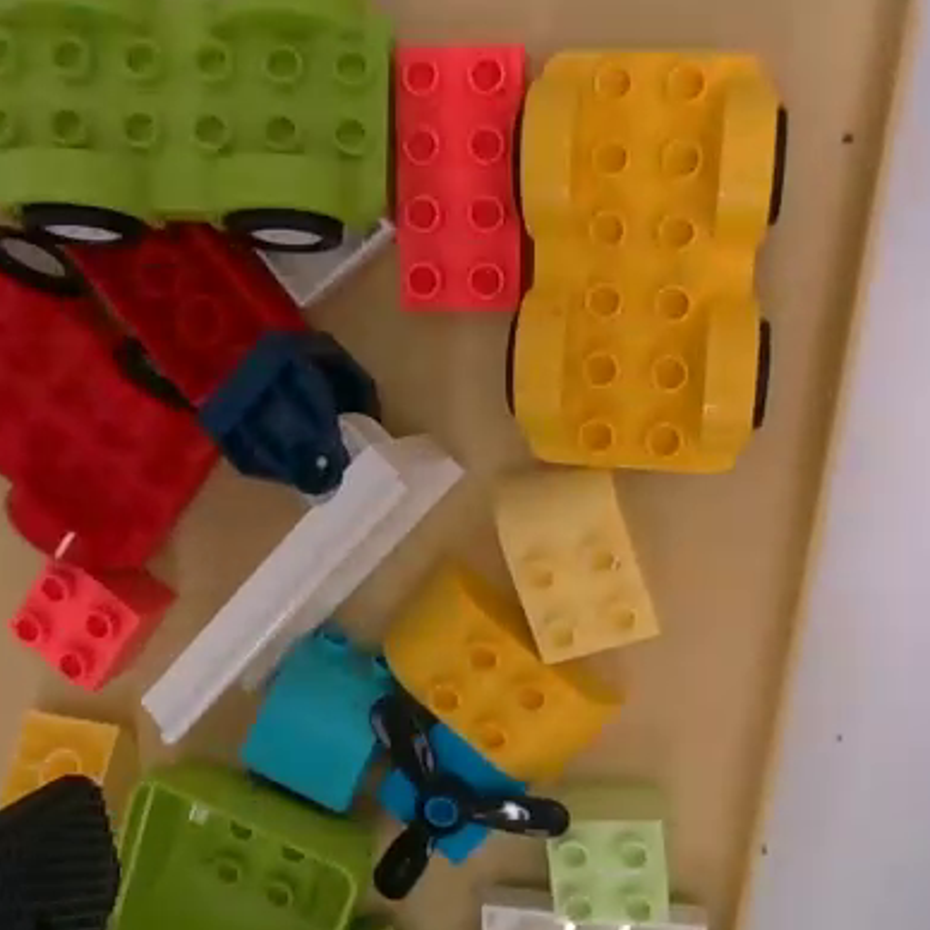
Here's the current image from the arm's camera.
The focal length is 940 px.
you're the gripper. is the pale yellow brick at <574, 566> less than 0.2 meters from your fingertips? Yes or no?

Yes

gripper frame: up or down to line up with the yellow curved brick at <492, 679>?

Move down.

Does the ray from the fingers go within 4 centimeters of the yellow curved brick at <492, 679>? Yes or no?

No

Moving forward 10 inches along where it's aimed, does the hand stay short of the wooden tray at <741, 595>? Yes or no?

No

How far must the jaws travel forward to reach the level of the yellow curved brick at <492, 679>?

Still 5.1 inches.

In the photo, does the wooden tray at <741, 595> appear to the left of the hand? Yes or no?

No

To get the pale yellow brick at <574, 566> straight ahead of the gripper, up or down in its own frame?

It's down.

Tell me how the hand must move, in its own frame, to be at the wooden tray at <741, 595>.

The gripper should go 2.1 inches right, 2.6 inches down and 5.7 inches forward.

